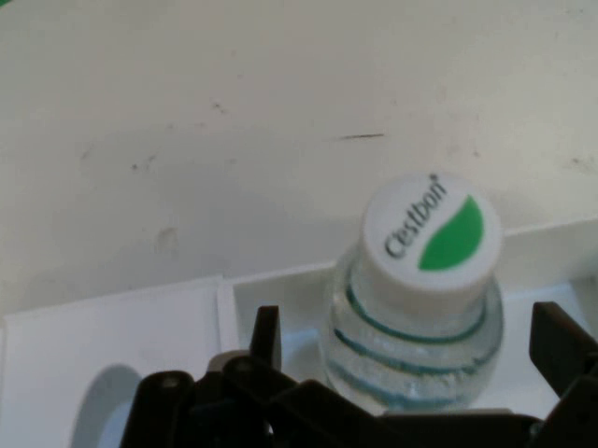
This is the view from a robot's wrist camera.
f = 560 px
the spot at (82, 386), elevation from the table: 7.9cm
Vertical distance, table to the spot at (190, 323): 8.0cm
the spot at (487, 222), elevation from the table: 19.3cm
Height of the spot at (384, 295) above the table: 17.9cm
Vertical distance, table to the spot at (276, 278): 8.1cm
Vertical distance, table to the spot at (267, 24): 0.0cm
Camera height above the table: 30.8cm
